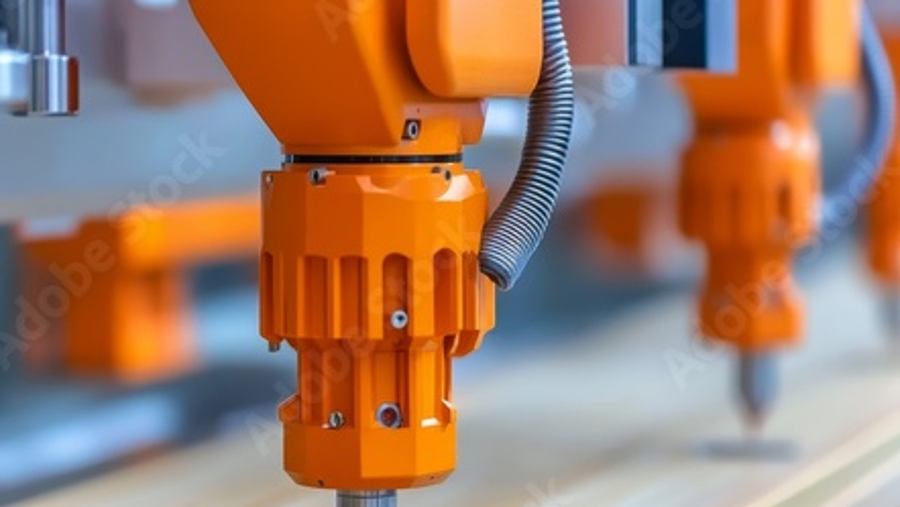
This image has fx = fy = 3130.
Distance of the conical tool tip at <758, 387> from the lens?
2.81 metres or so.
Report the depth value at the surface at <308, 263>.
Looks like 2.00 metres.
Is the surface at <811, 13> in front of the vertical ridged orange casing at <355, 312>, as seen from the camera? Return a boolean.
false
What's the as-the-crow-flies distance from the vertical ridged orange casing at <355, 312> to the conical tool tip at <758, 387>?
I get 0.89 metres.
